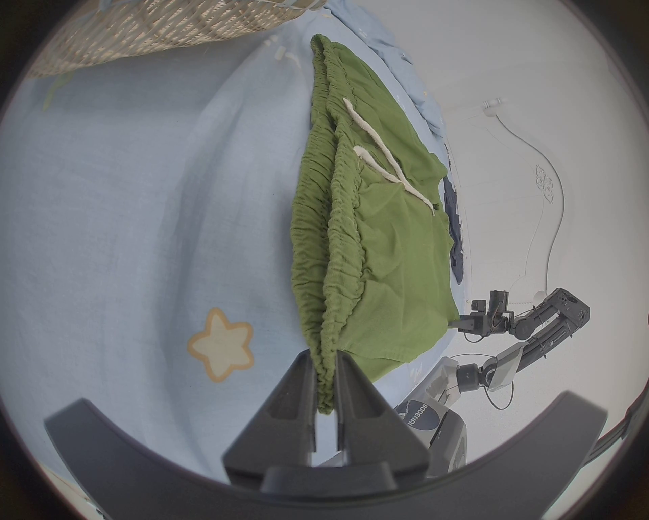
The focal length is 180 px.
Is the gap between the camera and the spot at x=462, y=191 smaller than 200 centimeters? yes
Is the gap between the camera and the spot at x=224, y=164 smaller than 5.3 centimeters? no
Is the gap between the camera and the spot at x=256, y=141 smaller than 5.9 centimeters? no
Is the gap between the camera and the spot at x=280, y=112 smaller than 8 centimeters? no
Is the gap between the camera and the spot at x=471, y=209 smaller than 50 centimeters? no
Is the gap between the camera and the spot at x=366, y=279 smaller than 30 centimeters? yes
